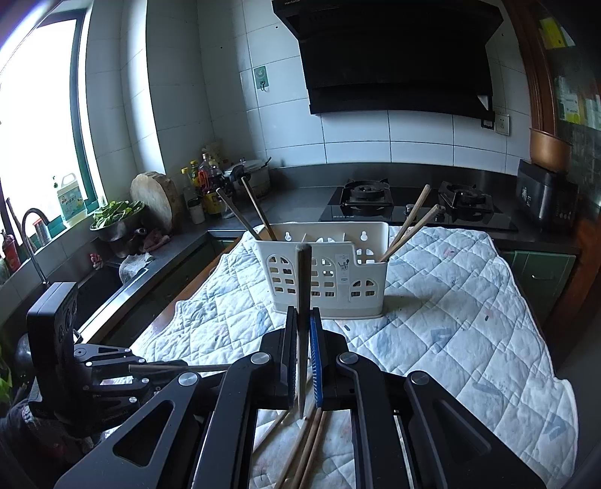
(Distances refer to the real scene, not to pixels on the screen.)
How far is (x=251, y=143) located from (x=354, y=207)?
0.725m

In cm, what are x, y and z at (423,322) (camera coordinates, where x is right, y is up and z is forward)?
(20.0, -10.6, 32.5)

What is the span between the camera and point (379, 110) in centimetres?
87.7

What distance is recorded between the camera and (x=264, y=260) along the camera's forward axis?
1.135 feet

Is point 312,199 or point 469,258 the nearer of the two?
point 469,258

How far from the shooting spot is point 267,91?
97.0 centimetres

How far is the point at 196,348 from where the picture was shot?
347mm

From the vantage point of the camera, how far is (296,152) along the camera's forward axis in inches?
44.17

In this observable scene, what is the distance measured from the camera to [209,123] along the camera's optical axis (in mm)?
1123

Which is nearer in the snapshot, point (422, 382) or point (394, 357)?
point (422, 382)

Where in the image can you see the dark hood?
(397, 56)

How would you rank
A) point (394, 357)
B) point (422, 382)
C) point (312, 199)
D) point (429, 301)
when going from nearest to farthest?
point (422, 382), point (394, 357), point (429, 301), point (312, 199)

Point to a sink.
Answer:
(94,293)

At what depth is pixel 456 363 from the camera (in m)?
0.244

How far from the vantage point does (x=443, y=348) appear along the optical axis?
276 millimetres

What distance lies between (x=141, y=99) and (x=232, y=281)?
1037mm

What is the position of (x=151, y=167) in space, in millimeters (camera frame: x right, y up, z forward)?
(-732, 440, 916)

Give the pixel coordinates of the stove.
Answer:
(409, 199)

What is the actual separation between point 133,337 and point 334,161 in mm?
1134

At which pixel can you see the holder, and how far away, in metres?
(323, 270), 0.324 metres

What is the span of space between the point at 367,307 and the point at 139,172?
1.252 m
